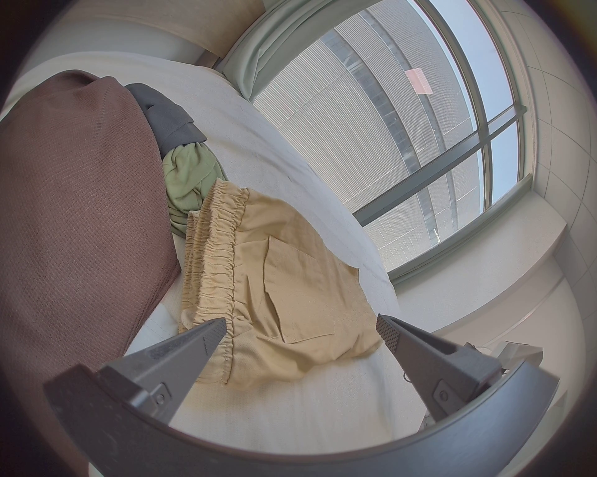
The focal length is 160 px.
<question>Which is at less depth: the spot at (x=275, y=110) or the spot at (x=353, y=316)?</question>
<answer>the spot at (x=353, y=316)</answer>
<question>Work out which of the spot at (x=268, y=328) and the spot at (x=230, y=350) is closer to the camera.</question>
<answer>the spot at (x=230, y=350)</answer>
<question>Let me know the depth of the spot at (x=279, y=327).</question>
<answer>13.1 centimeters</answer>
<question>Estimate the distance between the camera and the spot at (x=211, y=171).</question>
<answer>17.5 centimeters</answer>
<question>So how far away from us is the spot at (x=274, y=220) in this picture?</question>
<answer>18.0 centimeters</answer>
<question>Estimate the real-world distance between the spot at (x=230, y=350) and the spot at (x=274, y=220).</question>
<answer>13.3 centimeters</answer>
